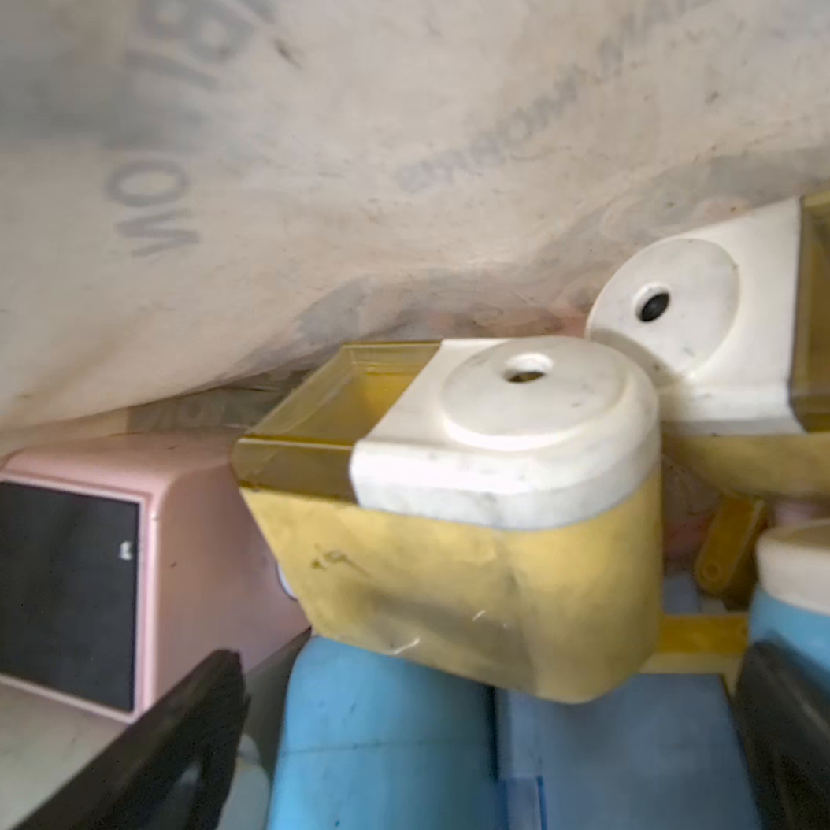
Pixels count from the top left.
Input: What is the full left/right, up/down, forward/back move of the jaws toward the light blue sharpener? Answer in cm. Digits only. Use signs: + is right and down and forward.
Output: -2.4, 4.1, 1.2
